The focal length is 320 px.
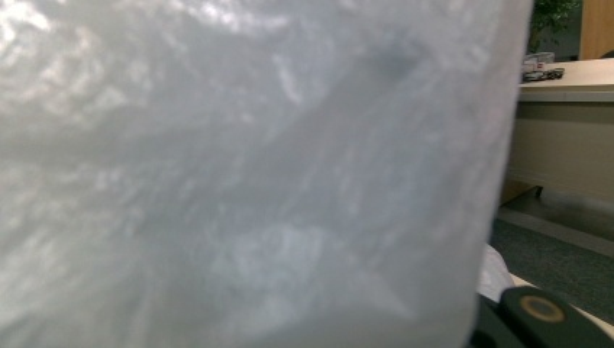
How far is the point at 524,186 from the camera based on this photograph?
2019mm

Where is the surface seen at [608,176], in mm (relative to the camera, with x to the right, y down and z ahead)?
(1292, 11, 1337)

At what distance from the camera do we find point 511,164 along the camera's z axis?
1.73 meters

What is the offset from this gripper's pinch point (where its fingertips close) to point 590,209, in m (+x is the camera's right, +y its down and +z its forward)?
(1.572, 0.194, 1.630)

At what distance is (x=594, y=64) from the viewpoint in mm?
1672

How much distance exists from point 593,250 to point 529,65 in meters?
0.99

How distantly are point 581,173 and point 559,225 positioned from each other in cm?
39.0

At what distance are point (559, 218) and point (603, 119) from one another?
671 mm

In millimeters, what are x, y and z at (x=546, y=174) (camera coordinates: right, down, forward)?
(1211, 6, 1575)

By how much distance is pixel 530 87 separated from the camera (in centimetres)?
152.8

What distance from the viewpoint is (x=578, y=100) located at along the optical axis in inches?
53.15

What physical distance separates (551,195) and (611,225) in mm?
391

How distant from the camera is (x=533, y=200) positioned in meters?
1.95

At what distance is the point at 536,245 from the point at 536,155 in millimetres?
455

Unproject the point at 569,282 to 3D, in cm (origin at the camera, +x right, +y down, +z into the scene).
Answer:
(112.6, 46.4, 133.6)

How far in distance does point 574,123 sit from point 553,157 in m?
0.19

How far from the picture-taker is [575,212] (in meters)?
1.75

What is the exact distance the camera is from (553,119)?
4.794 feet

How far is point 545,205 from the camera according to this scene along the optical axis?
187.7 centimetres
